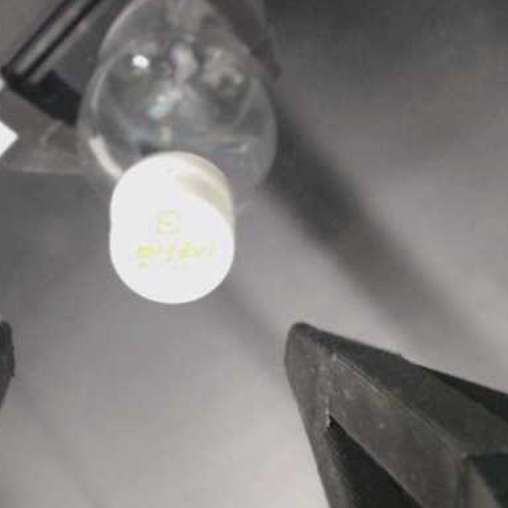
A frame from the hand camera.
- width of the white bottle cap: 0.030 m
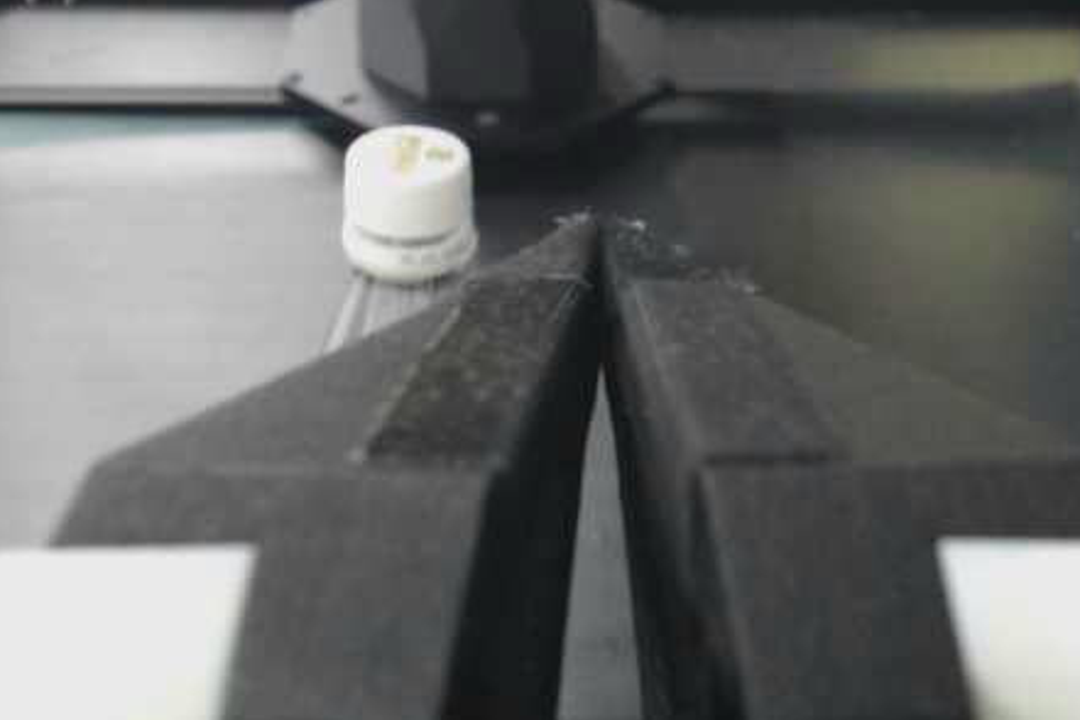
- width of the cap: 0.032 m
